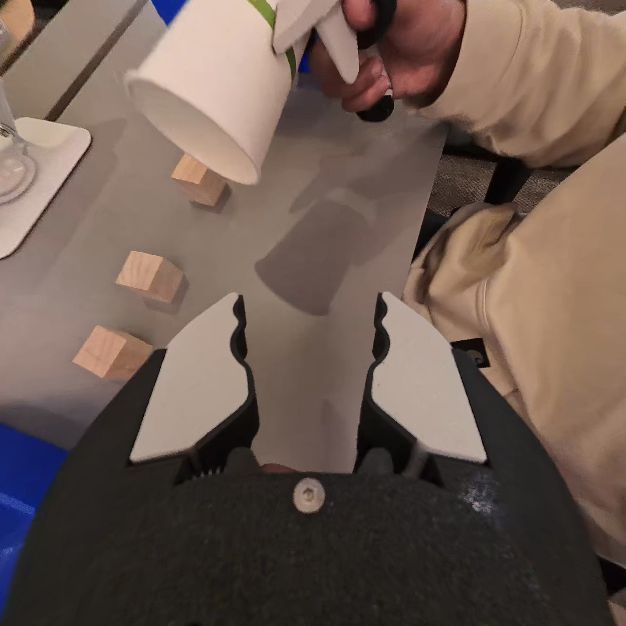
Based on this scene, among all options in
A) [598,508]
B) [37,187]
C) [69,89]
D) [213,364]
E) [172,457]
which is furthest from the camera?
[69,89]

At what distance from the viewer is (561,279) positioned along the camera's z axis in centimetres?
25.7

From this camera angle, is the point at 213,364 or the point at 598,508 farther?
the point at 598,508

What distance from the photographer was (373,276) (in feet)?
0.922

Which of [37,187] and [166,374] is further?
[37,187]

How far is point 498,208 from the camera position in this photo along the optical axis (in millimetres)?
370

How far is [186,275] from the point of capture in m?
0.307

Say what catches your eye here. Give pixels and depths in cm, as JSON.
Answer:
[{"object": "cup", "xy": [210, 91], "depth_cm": 14.0}, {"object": "grey table", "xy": [305, 203], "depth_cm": 31.8}]

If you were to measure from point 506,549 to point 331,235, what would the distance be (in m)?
0.289

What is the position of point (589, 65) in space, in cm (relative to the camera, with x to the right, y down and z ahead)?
(25.5, -22.9, 24.3)

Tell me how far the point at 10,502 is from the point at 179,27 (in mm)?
285

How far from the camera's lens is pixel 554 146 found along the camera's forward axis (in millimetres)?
293

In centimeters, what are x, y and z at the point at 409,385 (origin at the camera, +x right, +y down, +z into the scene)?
(2.8, 2.1, 7.6)

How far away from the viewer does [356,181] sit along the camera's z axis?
319mm

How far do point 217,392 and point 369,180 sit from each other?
31.9cm

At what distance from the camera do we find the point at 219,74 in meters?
0.141

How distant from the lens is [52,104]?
42.6 cm

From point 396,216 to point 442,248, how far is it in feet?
0.379
